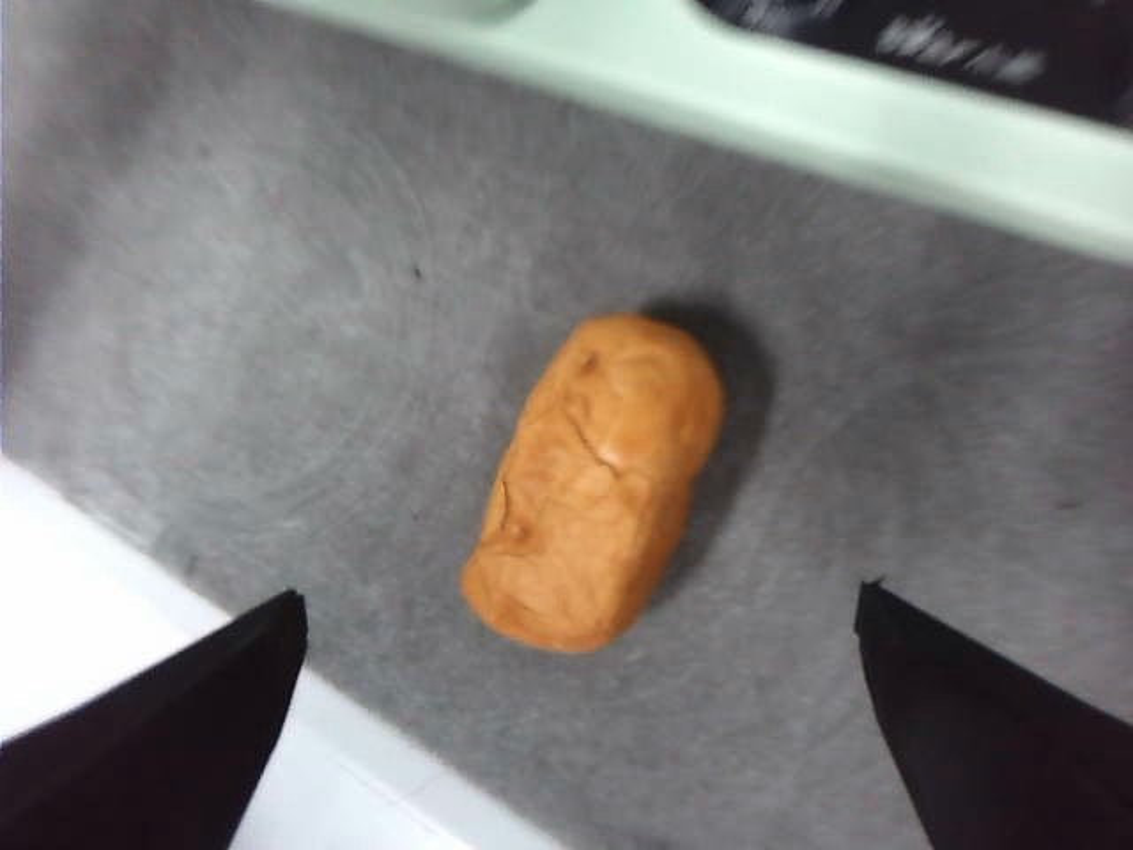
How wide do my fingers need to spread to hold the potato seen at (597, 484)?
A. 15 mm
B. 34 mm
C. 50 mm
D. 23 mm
C
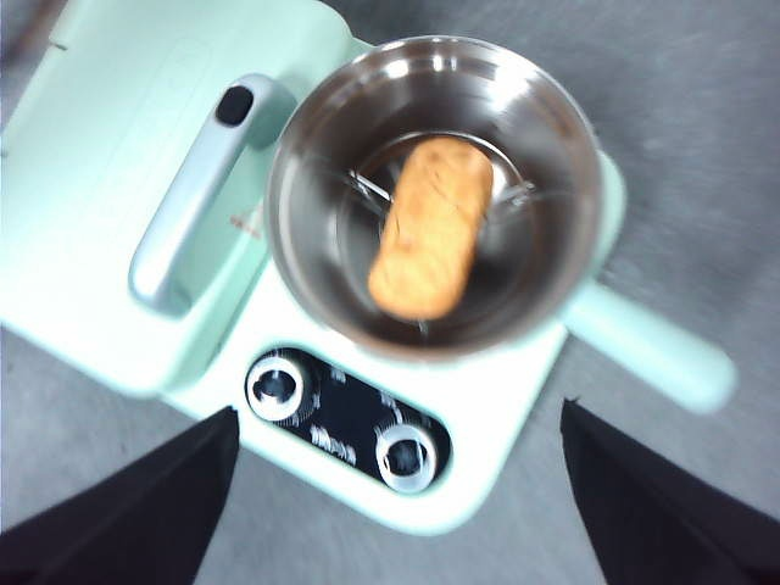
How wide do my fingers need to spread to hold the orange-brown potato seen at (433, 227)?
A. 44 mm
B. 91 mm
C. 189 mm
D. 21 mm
A
